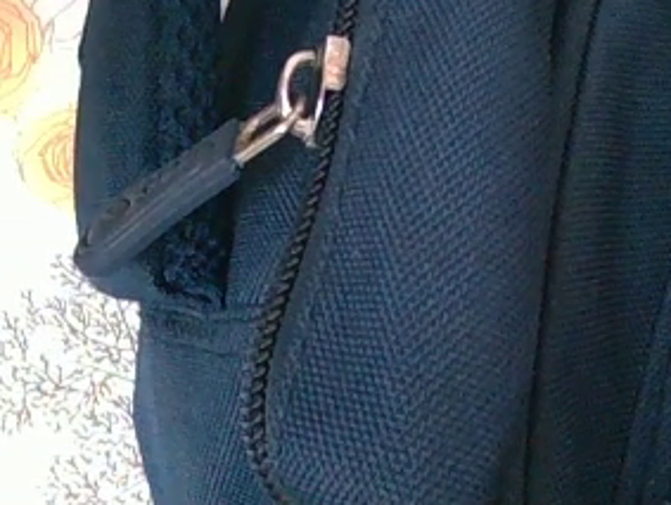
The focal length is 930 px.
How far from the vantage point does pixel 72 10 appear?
0.811ft

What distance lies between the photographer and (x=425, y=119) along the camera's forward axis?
0.095m

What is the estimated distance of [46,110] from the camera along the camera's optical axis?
9.44 inches

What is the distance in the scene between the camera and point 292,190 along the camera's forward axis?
0.367 ft

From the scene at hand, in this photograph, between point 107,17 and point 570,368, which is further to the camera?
point 107,17

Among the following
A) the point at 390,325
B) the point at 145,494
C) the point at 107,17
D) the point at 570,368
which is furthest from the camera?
the point at 145,494

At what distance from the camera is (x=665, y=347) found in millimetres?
111

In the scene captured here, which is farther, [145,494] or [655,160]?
[145,494]

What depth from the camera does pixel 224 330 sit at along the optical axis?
120 millimetres

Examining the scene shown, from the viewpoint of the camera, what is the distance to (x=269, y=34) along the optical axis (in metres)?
0.136

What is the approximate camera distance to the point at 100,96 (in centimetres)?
13.5

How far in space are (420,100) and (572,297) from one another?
0.033 meters

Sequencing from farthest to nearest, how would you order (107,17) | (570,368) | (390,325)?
(107,17) → (570,368) → (390,325)

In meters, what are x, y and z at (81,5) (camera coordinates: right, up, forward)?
(-0.065, 0.064, 0.248)

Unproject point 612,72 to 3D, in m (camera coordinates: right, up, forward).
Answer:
(0.037, 0.024, 0.119)

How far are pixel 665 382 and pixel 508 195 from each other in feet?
0.114

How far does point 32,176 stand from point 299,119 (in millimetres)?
145

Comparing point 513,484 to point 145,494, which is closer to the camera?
point 513,484

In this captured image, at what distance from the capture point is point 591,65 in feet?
0.390

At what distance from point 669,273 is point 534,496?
3.4 centimetres

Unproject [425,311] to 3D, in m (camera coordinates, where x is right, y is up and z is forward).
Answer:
(0.009, -0.006, 0.089)

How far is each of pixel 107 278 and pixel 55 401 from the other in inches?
4.12

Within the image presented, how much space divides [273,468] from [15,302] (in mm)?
154
